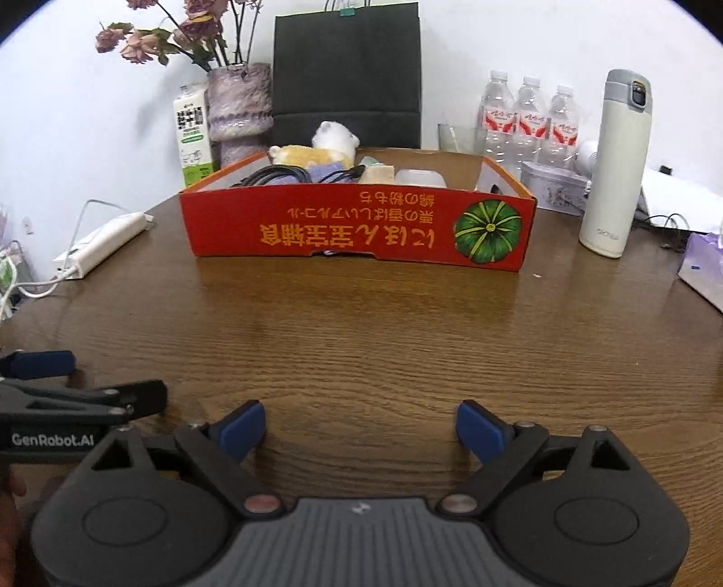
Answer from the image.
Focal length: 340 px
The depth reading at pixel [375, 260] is 292 millimeters.
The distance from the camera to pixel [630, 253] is 337 millimeters.
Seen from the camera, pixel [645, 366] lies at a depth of 180 millimeters.
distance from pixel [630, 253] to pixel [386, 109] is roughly 423 millimeters
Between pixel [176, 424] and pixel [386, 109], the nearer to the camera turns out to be pixel [176, 424].
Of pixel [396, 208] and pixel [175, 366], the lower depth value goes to pixel [175, 366].
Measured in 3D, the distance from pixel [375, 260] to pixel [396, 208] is 53 millimeters.
